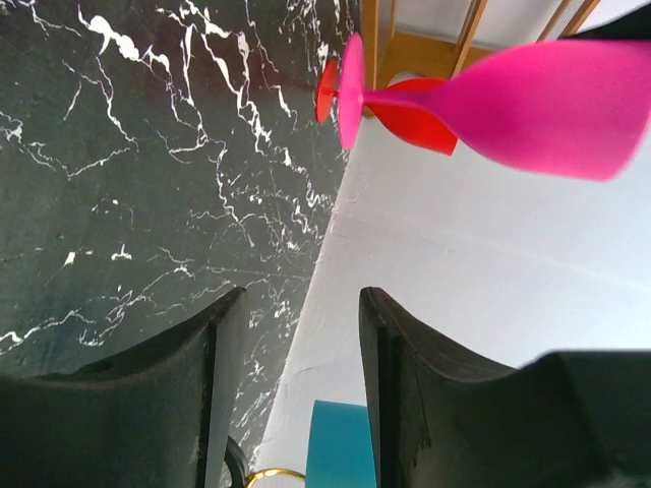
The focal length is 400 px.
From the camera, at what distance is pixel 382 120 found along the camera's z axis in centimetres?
47.5

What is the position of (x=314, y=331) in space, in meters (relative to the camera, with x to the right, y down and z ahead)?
(-0.022, 0.164, 0.780)

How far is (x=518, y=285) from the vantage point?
75.0 centimetres

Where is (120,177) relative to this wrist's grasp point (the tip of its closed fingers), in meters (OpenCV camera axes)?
(-0.092, -0.051, 0.043)

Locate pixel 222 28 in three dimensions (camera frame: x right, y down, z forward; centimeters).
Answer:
(-6.3, -13.2, 23.8)

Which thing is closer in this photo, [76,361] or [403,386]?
[403,386]

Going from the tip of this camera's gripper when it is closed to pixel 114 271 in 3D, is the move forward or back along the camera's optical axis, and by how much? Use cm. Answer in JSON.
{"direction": "forward", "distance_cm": 5.9}

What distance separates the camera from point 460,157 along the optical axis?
777 mm

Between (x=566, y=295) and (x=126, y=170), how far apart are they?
0.78m

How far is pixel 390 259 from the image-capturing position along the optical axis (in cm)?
77.7

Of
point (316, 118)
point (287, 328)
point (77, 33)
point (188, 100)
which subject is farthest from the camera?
point (287, 328)

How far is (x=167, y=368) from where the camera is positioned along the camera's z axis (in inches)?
2.88

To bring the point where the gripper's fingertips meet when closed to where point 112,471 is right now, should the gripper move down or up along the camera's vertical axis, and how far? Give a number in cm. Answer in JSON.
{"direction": "down", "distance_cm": 1.6}

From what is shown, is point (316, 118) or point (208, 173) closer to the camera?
point (208, 173)

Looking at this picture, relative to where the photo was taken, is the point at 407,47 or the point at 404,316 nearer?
the point at 404,316

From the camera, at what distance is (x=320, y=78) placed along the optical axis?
454mm

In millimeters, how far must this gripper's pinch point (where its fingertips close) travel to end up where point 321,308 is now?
641

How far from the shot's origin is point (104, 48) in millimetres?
163

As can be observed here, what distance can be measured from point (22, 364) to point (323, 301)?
0.63m

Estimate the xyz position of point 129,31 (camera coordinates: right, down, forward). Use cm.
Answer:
(-8.6, -9.5, 17.3)

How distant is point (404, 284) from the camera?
0.77 meters

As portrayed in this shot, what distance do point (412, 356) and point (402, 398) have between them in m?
0.01

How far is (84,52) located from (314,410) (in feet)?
0.88

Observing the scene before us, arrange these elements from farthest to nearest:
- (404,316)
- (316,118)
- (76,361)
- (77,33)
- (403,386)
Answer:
(316,118) > (76,361) > (77,33) > (404,316) > (403,386)

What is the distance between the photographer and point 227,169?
11.74 inches

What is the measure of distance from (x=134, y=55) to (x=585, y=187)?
810 mm

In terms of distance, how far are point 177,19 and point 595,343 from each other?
82.8 centimetres
